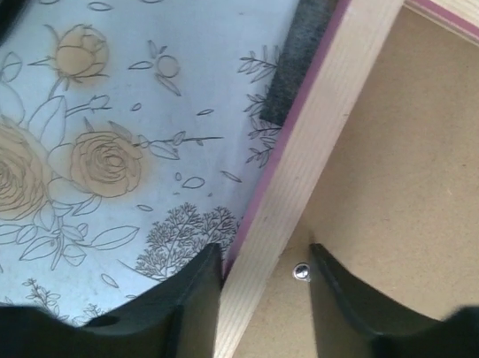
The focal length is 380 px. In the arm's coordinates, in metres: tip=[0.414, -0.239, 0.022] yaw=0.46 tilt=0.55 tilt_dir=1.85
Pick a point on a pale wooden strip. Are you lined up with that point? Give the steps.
Pale wooden strip: at (324, 116)
Where the gripper would land: (265, 242)
Offset right in the picture ~ 0.021 m
Offset up in the picture ~ 0.050 m
Picture right, in the arm's axes = (cos(yaw), sin(yaw)) = (cos(0.46), sin(0.46)) = (0.896, 0.444)
Picture up, in the arm's axes = (-sin(yaw), cos(yaw)) = (-0.444, 0.896)
Move = offset right * picture right + offset up * picture up = 0.021 * (0.896, 0.444) + 0.050 * (-0.444, 0.896) = (-0.003, 0.054) m
Goal = tip + move = (0.414, -0.239) + (-0.003, 0.054) = (0.411, -0.185) m
Distance to move = sqrt((-0.003)**2 + 0.054**2) = 0.054 m
Lined up (within 0.02 m)? 0.054 >= 0.02, so no
